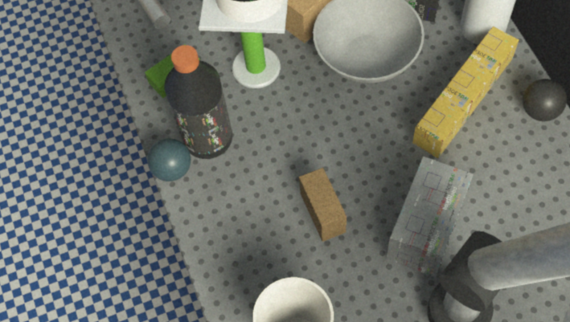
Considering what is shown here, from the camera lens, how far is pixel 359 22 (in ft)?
3.845

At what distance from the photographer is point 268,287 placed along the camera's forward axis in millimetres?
900

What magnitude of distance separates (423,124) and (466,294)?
28.9cm

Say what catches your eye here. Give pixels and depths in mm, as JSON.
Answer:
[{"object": "ball", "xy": [544, 99], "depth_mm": 1053}, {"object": "bottle", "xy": [198, 104], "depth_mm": 976}, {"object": "box", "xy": [465, 91], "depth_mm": 1070}]

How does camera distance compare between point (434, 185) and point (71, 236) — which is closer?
point (434, 185)

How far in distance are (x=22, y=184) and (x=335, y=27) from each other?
38.07 inches

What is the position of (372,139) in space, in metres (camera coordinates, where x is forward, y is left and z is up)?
(1.099, -0.118, 0.029)

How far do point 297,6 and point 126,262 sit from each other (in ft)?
2.700

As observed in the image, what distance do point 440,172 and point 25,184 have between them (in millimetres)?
1137

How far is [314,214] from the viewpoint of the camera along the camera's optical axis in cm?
101.0

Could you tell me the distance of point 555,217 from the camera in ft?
3.396

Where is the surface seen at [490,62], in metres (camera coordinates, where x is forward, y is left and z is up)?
(1.089, -0.275, 0.132)

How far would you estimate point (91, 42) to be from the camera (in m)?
1.993

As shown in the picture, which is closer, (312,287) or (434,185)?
(312,287)

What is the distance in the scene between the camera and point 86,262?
68.33 inches

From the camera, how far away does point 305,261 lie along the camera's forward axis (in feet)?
3.367

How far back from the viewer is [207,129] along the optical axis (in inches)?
40.56
